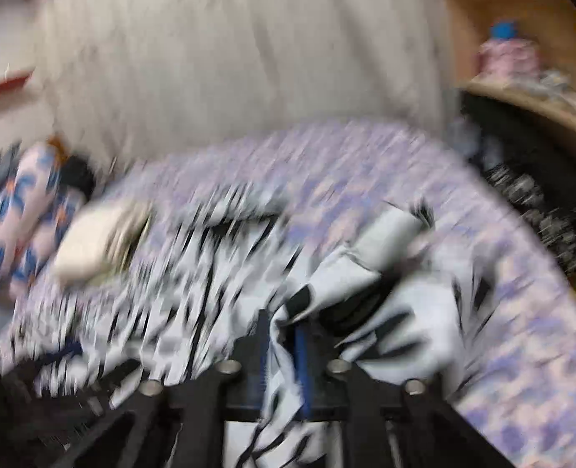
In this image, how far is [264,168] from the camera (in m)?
0.815

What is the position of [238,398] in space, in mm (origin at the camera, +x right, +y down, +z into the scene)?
(-15, 51, 67)

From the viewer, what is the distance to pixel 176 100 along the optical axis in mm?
1197

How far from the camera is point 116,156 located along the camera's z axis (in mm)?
1304

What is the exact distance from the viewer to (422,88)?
0.963 m

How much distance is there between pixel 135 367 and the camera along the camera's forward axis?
0.297 meters

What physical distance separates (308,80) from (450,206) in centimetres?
101.4

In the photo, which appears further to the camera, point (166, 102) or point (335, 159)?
point (166, 102)

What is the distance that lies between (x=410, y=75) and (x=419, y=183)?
0.852 meters

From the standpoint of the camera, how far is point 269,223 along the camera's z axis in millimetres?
529

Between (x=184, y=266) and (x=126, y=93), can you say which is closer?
(x=184, y=266)

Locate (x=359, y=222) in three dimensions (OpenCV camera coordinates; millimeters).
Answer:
(139, -23, 485)

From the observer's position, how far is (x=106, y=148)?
1.258 metres

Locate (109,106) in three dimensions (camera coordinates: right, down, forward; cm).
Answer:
(-106.8, -79.4, 112.4)

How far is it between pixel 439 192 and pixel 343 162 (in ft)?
1.021

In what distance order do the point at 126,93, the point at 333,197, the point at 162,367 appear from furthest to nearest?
the point at 126,93
the point at 333,197
the point at 162,367

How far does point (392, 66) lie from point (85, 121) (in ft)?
5.956

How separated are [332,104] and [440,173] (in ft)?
2.713

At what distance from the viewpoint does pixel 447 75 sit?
87.0cm

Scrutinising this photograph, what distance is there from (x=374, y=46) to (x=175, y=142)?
1.224 metres

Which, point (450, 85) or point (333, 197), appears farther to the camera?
point (450, 85)

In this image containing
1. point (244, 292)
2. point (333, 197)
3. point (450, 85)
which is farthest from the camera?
point (450, 85)

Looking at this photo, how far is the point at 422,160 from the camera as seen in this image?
0.645 metres
